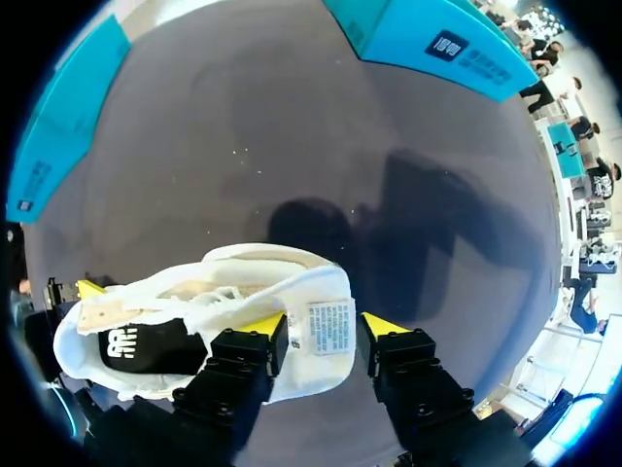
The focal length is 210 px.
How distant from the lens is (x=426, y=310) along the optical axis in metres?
0.196

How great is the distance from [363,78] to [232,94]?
0.499ft

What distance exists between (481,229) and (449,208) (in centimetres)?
7.0

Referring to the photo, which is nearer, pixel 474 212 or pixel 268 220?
pixel 268 220

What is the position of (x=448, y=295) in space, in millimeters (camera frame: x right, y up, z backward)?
(145, -66, -203)

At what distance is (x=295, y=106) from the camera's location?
0.173 meters

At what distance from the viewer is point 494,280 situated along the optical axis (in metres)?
0.222

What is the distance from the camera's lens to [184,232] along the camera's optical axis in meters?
0.154

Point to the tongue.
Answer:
(327, 291)

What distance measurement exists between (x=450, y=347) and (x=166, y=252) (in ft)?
1.134

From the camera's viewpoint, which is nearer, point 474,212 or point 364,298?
point 364,298

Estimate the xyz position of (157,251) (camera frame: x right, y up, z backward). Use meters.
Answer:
(-0.159, -0.012, -0.148)

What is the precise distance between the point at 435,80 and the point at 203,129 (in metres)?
0.327

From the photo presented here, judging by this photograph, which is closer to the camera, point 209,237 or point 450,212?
point 209,237

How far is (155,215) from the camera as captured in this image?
0.147 m

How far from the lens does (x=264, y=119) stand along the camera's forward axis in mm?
167

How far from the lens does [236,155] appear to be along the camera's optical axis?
0.163 m

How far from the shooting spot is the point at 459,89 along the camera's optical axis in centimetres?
22.0
